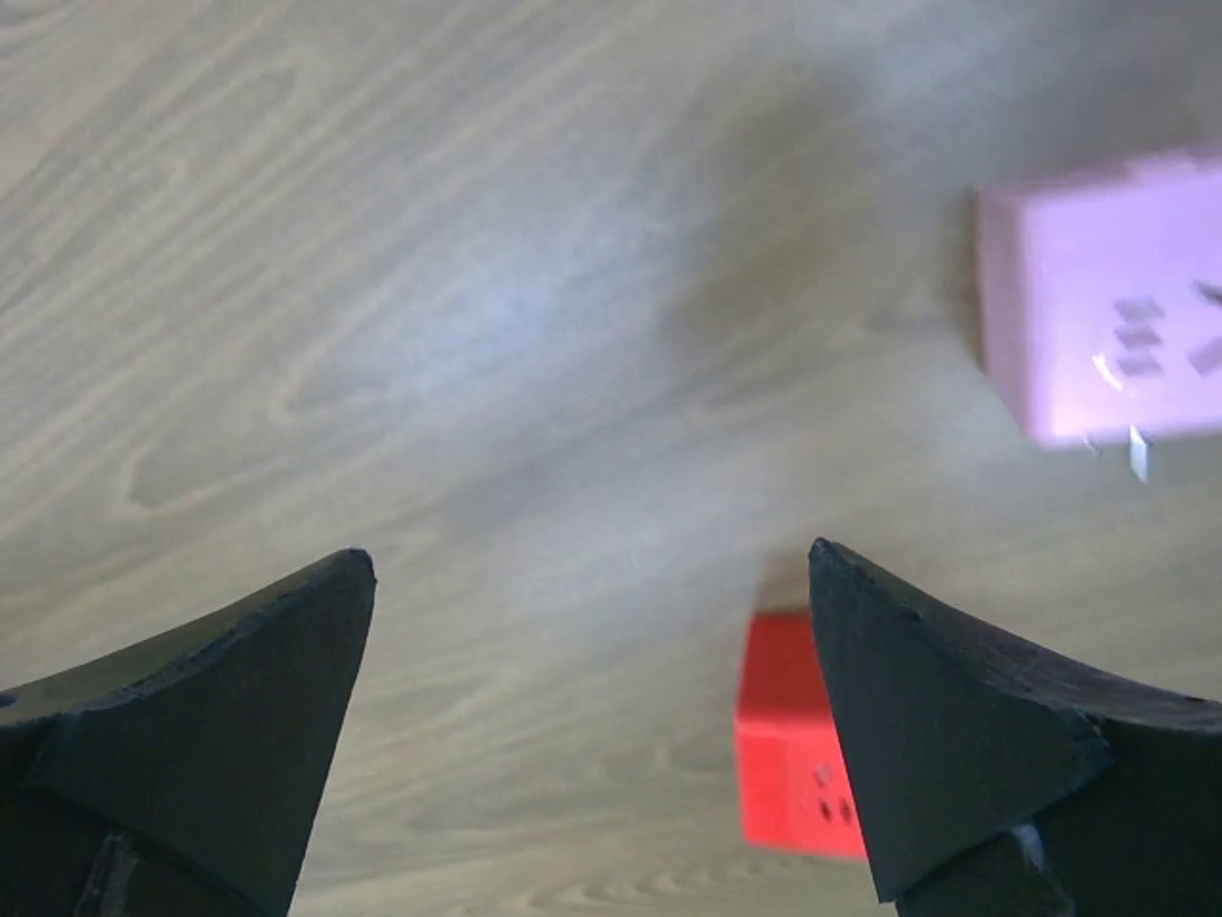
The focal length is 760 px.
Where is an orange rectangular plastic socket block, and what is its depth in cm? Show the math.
Pixel: (795, 797)
Opposite edges: (752, 619), (807, 853)
Span in pixels = √((807 - 752)² + (853 - 619)²) = 240 px
Real span ≈ 8.1 cm
Distance = focal length · real span / span in pixels = 760 · 8.1 / 240 = 25.6 cm
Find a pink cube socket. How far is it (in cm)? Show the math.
Pixel: (1100, 262)
Opposite edges: (1098, 171), (1113, 440)
Span in pixels = √((1113 - 1098)² + (440 - 171)²) = 269 px
Real span ≈ 6.2 cm
Distance = focal length · real span / span in pixels = 760 · 6.2 / 269 = 17.5 cm
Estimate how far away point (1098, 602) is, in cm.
25.8
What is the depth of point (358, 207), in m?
0.27
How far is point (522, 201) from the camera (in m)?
0.25
